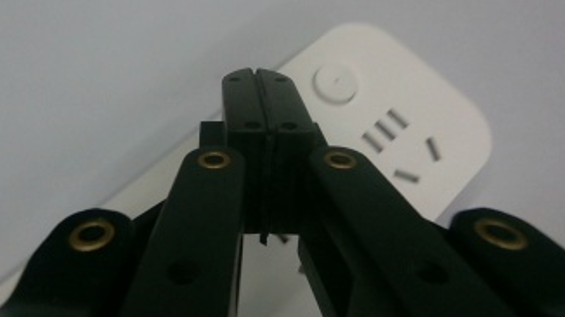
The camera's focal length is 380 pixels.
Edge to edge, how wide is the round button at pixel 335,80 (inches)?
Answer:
Looks like 0.6 inches.
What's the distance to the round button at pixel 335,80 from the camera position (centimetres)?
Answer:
It's 12.8 centimetres away.
